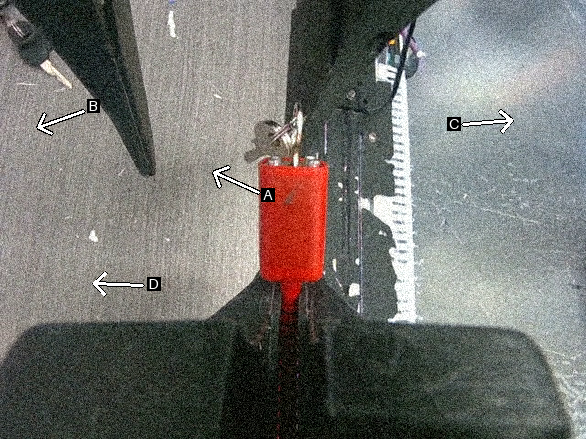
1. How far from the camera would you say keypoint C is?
19.5 inches
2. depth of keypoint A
14.2 inches
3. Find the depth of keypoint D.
12.2 inches
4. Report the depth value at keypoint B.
12.6 inches
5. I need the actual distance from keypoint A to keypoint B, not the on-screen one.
6.3 inches
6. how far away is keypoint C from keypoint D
21.5 inches
